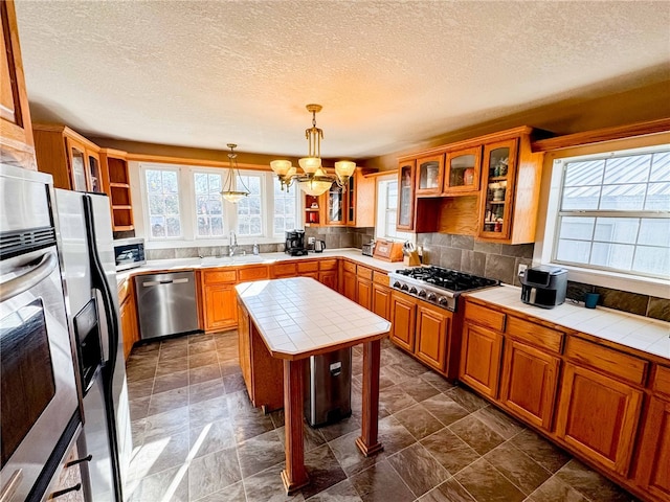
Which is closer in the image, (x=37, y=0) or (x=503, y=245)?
(x=37, y=0)

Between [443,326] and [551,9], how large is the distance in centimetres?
230

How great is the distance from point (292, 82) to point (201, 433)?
2561 millimetres

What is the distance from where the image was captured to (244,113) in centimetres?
254

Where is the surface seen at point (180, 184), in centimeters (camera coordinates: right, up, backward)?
(-212, 91, -402)

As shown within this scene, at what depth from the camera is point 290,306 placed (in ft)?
7.38

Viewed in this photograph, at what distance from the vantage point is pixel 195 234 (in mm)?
4223

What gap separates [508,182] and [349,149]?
2265 millimetres

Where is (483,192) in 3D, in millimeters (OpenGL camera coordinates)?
(1361, 534, -2691)

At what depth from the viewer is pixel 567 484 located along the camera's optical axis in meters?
1.78

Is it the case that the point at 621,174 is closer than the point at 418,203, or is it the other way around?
the point at 621,174

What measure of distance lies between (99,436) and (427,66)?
249 centimetres

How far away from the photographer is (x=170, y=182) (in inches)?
157

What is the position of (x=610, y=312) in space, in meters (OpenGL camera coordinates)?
(2.02, -0.45, -2.14)

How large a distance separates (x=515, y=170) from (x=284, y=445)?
277cm

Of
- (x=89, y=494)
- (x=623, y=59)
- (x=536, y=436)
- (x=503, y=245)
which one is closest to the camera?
(x=89, y=494)

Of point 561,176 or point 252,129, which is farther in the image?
point 252,129

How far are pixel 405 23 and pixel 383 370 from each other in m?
2.82

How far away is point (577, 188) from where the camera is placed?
8.01 feet

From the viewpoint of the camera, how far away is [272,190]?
461 centimetres

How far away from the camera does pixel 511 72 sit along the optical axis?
70.2 inches

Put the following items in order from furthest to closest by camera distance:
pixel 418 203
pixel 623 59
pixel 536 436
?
pixel 418 203 > pixel 536 436 > pixel 623 59

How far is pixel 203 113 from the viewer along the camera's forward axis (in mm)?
2561
